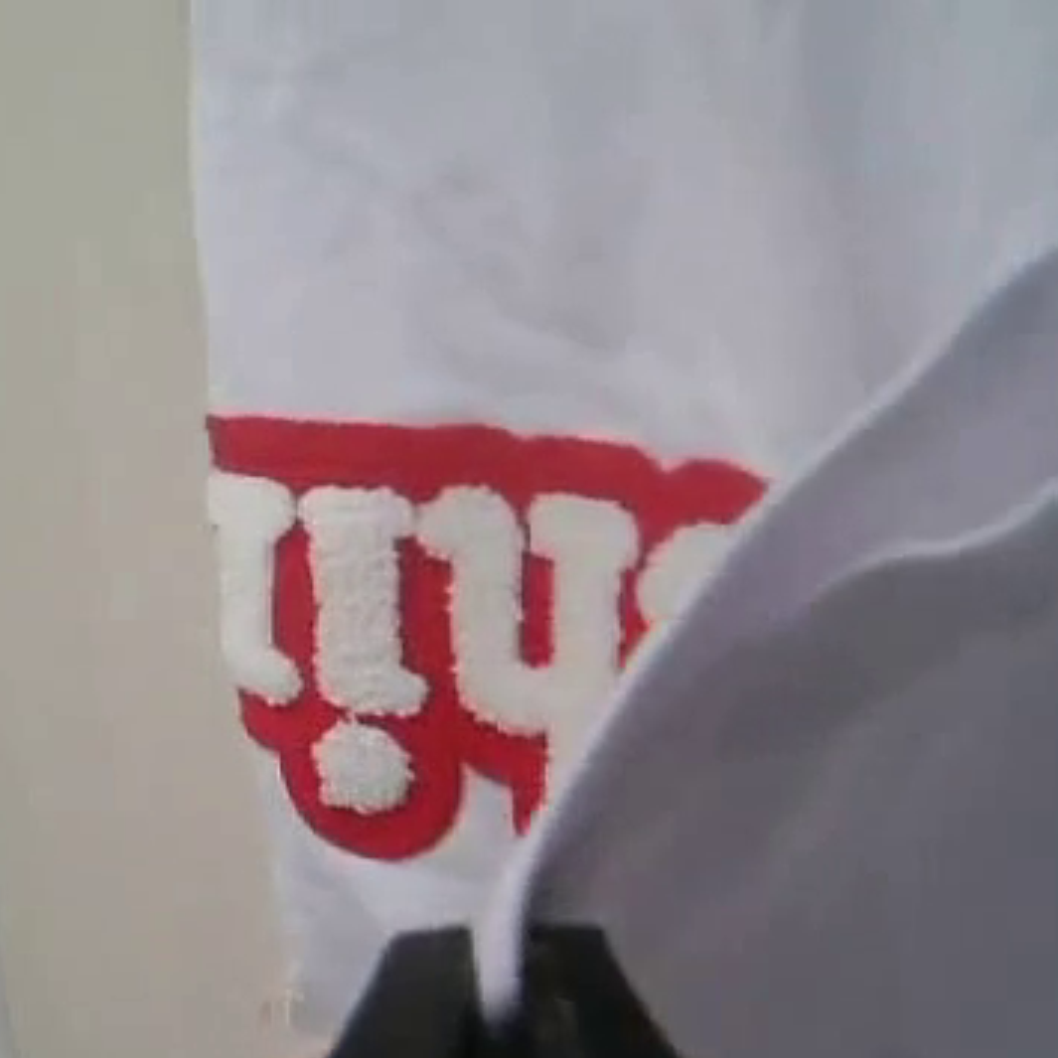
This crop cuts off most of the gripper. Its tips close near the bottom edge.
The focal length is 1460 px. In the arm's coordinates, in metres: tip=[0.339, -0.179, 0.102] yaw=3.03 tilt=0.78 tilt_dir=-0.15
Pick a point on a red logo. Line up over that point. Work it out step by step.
Red logo: pixel (439, 594)
Going straight down, the gripper lands at: (892, 805)
Gap right in the image: about -0.114 m
Gap up in the image: about -0.010 m (measured in the arm's xy plane; from this camera angle, the point appears above the landing spot)
Image right, in the arm's axes = (cos(yaw), sin(yaw)) = (cos(3.03), sin(3.03)) = (-0.994, 0.111)
Image up, in the arm's axes = (-sin(yaw), cos(yaw)) = (-0.111, -0.994)
Move = gap right * image right + gap up * image up = -0.114 * (-0.994, 0.111) + (-0.010) * (-0.111, -0.994) = (0.114, -0.003) m
Target = tip + move = (0.339, -0.179) + (0.114, -0.003) = (0.453, -0.182) m
Distance to move = sqrt(0.114^2 + (-0.003)^2) = 0.114 m
Lined up before moving (within 0.02 m)? 0.114 >= 0.02, so no
